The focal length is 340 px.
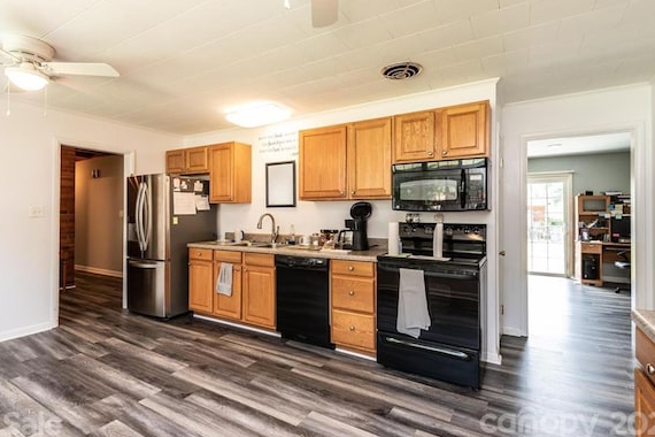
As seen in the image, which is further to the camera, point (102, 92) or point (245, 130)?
point (245, 130)

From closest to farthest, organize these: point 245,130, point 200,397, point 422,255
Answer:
point 200,397
point 422,255
point 245,130

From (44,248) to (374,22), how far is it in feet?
12.9

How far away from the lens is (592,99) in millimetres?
3186

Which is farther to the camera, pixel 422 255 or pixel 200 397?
pixel 422 255

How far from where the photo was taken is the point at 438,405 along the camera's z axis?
2.25m

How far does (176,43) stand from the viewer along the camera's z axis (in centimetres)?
217

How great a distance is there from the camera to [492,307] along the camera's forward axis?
9.65 feet

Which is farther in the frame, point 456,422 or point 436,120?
point 436,120

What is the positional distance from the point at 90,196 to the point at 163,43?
230 inches

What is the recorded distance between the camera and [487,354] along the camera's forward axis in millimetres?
2939

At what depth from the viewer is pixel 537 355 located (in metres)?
3.04

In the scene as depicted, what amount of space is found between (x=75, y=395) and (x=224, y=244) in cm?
193

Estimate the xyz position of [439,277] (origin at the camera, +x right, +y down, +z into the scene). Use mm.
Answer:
(817, 432, 2512)

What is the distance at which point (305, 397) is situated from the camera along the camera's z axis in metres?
2.30

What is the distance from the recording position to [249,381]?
8.21 ft

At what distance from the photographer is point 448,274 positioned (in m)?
2.48

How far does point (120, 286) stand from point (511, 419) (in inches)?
224

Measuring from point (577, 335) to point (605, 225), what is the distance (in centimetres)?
392

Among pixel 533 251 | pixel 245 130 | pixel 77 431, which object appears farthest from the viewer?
pixel 533 251

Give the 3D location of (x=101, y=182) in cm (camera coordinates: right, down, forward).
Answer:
(-446, -72, 644)

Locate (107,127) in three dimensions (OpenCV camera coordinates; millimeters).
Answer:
(-2737, -1136, 4039)

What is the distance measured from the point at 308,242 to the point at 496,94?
7.57ft
